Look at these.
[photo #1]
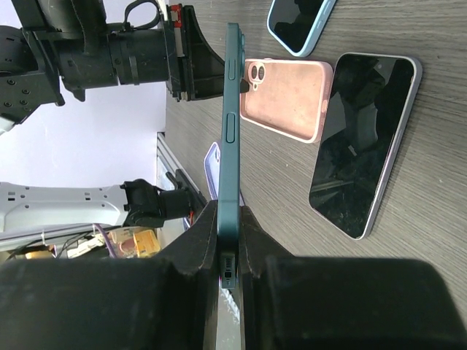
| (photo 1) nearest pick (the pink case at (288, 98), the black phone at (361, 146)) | the black phone |
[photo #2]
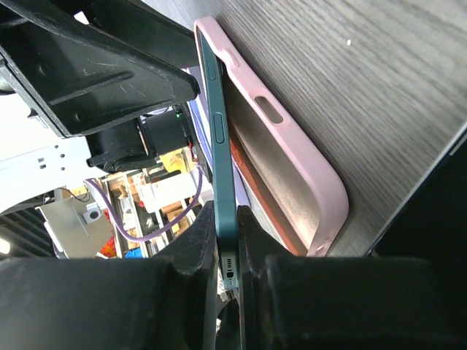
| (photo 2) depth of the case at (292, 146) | 10.4 centimetres |
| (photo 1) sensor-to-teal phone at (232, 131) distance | 12.0 centimetres |
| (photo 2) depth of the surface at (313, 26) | 8.8 centimetres |
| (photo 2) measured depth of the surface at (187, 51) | 19.9 centimetres |
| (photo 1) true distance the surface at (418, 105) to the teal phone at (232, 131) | 14.8 centimetres |
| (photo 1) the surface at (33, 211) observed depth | 43.4 centimetres |
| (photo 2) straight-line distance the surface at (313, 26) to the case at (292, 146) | 3.9 centimetres |
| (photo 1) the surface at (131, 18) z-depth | 66.0 centimetres |
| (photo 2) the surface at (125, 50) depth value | 14.7 centimetres |
